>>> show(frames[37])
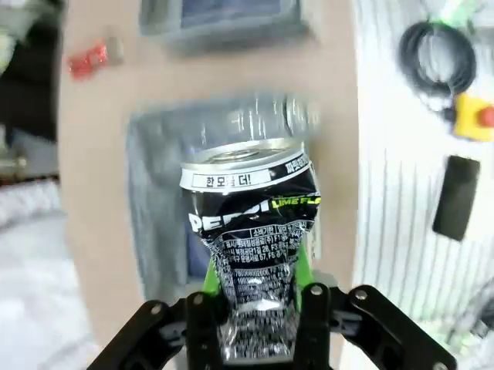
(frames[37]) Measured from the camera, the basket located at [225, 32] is 0.365 m away.
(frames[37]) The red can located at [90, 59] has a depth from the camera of 0.422 m.
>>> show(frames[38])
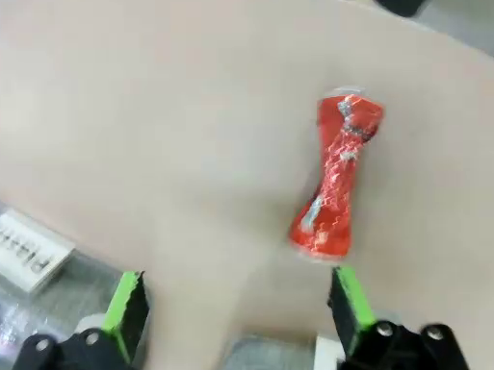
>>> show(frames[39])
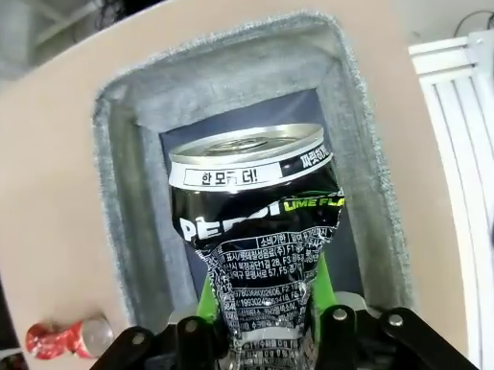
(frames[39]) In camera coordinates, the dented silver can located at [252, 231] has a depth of 0.098 m.
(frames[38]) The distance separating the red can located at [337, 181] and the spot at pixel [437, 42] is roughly 0.161 m.
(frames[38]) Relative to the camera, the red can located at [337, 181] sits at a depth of 0.245 m.
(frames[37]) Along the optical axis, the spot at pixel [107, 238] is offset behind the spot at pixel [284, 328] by 0.393 m.
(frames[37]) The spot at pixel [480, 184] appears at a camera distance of 0.365 m.
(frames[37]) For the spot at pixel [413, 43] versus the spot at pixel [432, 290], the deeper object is the spot at pixel [432, 290].
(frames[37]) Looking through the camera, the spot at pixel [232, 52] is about 0.383 m away.
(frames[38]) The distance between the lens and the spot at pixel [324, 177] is 0.250 m.
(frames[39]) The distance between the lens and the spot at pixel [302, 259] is 0.106 m.
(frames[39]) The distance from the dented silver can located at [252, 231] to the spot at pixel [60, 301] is 0.405 m.
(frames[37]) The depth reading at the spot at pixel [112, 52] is 0.414 m.
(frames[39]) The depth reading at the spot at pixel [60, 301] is 0.390 m.
